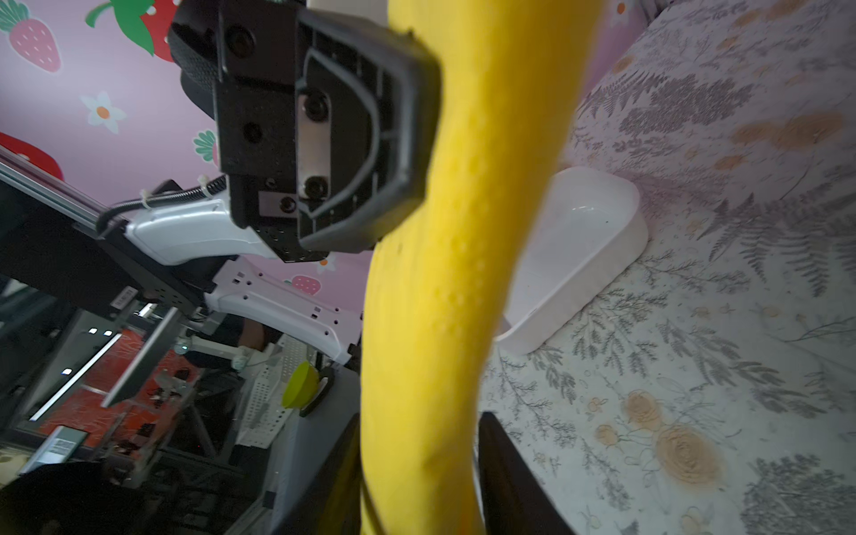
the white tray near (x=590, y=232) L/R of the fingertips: Right.
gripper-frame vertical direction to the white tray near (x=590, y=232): Down.
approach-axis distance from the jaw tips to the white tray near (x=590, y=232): 0.322 m.
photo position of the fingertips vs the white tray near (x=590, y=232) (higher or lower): Lower.
